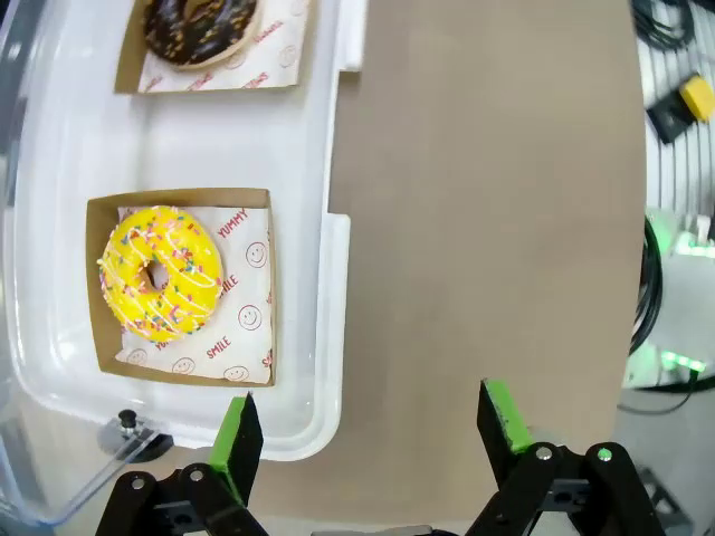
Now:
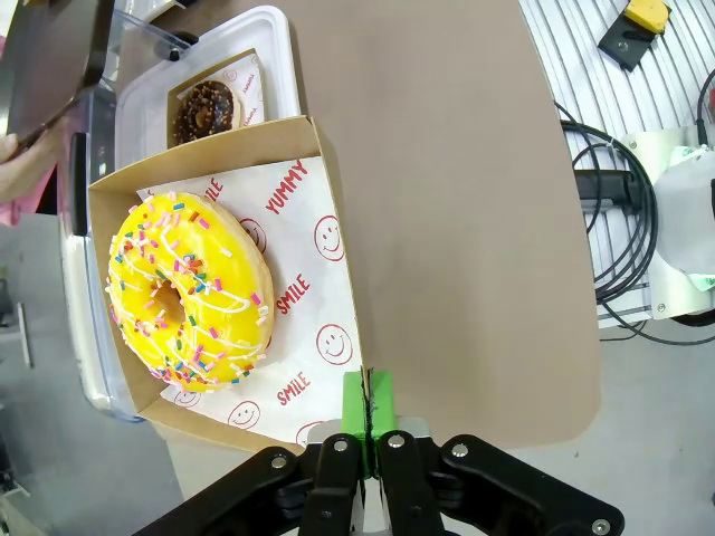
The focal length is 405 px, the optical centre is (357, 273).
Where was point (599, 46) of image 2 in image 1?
[648, 110]
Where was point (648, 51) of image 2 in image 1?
[683, 133]
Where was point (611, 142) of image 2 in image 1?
hidden
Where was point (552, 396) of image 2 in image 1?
hidden
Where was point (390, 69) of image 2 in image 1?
[492, 51]
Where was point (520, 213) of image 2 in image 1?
[588, 282]
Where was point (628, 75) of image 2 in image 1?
[661, 146]
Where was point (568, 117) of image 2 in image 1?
hidden
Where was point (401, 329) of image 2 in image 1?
[422, 389]
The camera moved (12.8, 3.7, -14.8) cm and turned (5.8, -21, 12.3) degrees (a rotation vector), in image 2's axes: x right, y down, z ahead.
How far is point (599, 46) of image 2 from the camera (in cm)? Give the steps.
Match in image 1: (648, 110)
Lens distortion: too large to triangulate
Depth: about 42.3 cm
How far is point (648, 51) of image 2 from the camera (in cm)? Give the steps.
Match in image 1: (683, 133)
Lens distortion: too large to triangulate
Depth: about 40.2 cm
